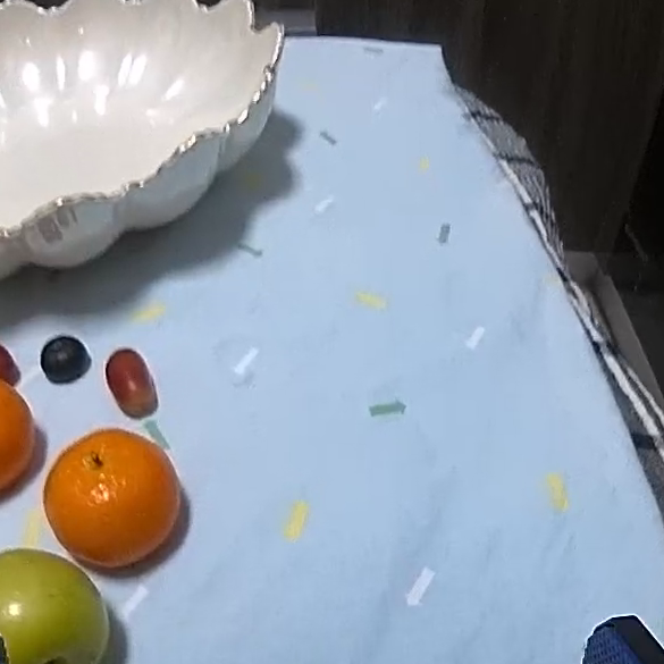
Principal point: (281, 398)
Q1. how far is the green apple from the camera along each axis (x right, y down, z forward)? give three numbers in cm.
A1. [-7.4, 5.1, 18.6]

